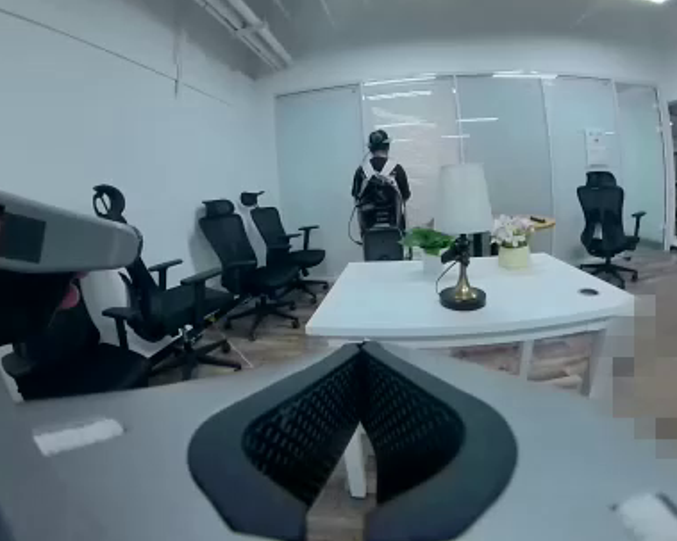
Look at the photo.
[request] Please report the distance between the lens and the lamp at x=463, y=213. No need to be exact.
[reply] About 0.6m.
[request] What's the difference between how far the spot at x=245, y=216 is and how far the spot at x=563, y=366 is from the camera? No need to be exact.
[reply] About 1.5m.
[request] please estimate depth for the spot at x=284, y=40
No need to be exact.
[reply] About 2.5m.
